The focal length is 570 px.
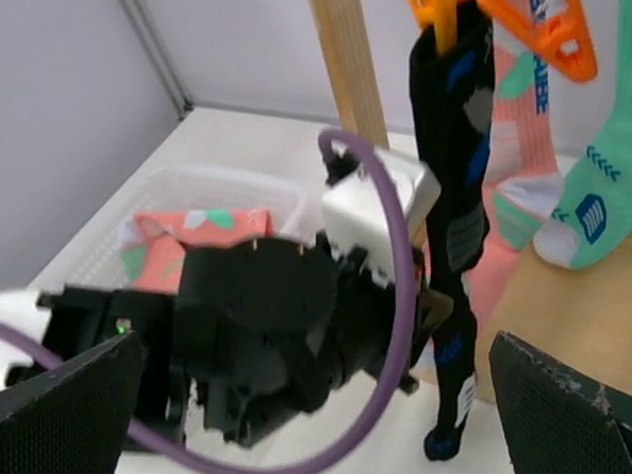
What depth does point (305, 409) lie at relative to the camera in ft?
0.99

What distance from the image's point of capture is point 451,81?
0.31 m

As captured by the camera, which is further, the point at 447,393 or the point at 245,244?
the point at 447,393

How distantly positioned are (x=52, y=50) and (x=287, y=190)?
0.49 m

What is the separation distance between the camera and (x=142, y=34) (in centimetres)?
101.8

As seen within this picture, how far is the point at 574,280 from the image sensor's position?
61.1 cm

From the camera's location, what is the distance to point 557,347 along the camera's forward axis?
56.5cm

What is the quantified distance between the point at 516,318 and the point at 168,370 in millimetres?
435

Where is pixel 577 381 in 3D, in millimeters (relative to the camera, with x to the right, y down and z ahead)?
(50, 28, 106)

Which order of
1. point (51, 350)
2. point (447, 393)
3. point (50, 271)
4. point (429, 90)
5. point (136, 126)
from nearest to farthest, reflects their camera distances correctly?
point (51, 350) < point (429, 90) < point (447, 393) < point (50, 271) < point (136, 126)

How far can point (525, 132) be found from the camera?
451mm

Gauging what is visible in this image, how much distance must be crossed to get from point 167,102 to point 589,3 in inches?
30.07

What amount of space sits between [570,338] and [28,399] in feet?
1.86

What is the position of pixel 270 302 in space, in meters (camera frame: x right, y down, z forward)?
(-0.019, 0.028, 0.244)

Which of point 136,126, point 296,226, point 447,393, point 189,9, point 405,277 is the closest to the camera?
point 405,277

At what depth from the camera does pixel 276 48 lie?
0.91 metres

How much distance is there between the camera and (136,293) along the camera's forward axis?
31.7 cm

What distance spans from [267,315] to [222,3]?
0.78 m

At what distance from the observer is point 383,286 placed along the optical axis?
32.8cm

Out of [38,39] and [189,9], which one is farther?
[189,9]

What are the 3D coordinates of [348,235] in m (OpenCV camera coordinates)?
(0.018, 0.000, 0.317)

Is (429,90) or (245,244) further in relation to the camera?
(429,90)
